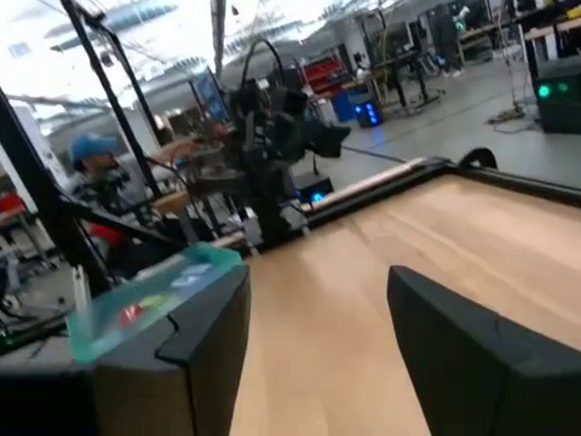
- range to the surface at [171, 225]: 85.4 inches.
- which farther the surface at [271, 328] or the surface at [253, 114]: The surface at [253, 114].
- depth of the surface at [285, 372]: 16.0 inches.
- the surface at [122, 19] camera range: 192.7 inches.
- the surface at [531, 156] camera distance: 122.7 inches.
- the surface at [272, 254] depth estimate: 28.9 inches.
